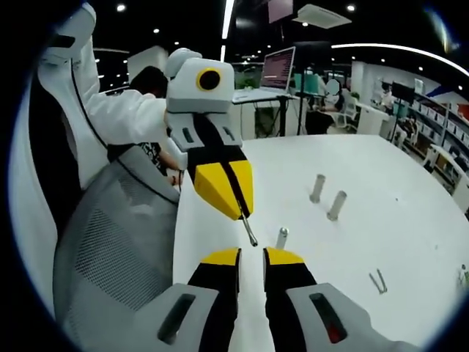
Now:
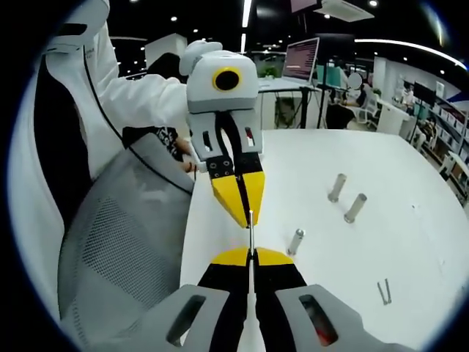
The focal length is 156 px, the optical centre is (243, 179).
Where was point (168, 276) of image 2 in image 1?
[161, 285]
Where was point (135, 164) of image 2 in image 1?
[122, 176]
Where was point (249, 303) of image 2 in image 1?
[240, 303]
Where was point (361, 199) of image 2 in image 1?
[342, 196]
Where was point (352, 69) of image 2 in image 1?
[330, 75]
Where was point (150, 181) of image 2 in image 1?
[137, 195]
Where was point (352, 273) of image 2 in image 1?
[342, 267]
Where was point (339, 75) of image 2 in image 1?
[317, 82]
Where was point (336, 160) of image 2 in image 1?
[316, 163]
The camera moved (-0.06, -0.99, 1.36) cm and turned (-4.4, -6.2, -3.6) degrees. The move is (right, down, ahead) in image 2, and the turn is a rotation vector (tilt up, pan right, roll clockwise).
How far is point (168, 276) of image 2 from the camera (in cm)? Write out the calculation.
Match in image 1: (161, 285)
Lens distortion: too large to triangulate
Estimated depth ≈ 21.2 cm
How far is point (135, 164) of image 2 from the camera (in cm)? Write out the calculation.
Match in image 1: (122, 176)
Lens distortion: too large to triangulate
Estimated depth ≈ 24.1 cm
